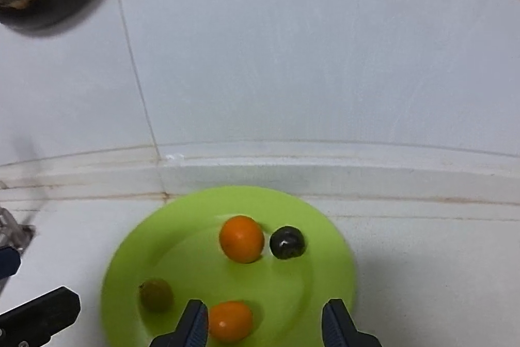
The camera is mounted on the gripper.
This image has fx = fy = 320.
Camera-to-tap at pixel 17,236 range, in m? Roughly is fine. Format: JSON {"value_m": 0.33}
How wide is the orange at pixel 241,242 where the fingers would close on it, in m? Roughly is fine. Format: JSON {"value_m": 0.04}
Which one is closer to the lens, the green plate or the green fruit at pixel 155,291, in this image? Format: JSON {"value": "green fruit"}
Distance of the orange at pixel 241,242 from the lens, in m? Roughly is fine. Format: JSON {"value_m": 0.26}
